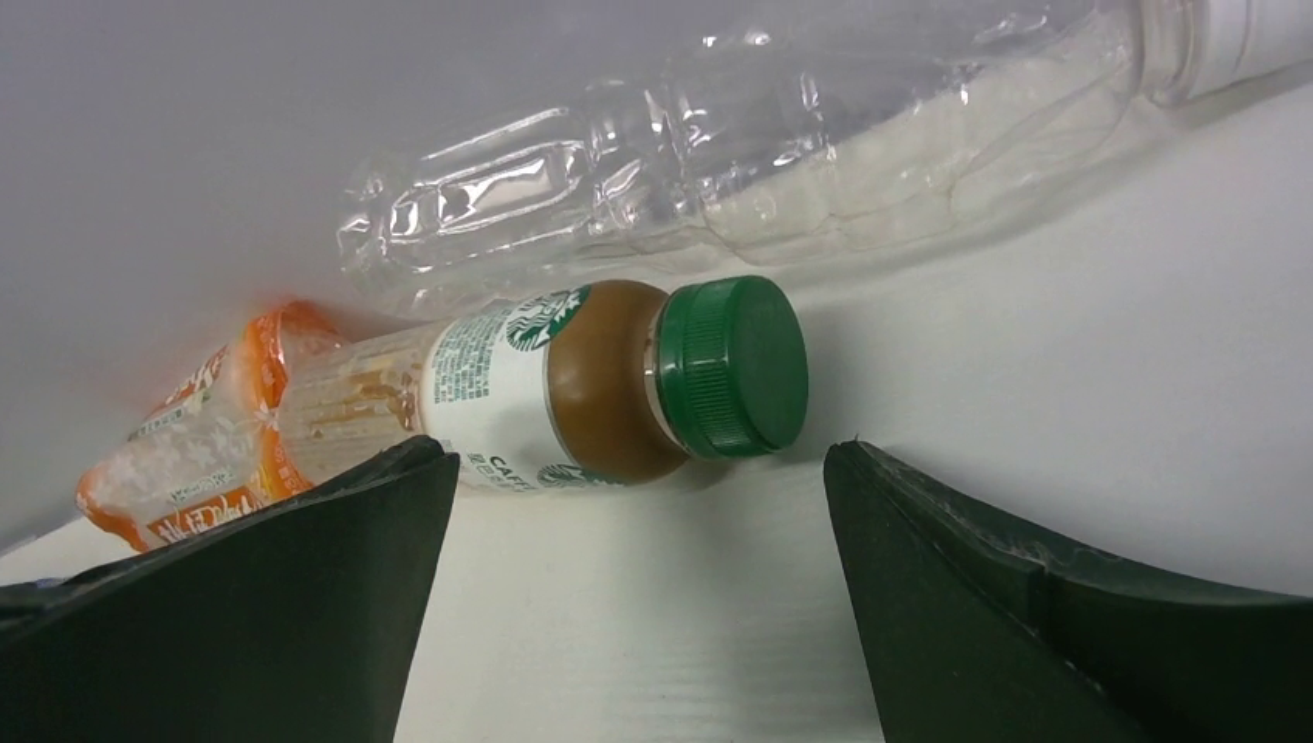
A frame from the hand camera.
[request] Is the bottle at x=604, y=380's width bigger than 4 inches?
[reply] No.
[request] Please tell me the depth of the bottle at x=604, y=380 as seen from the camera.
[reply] About 5.8 inches.
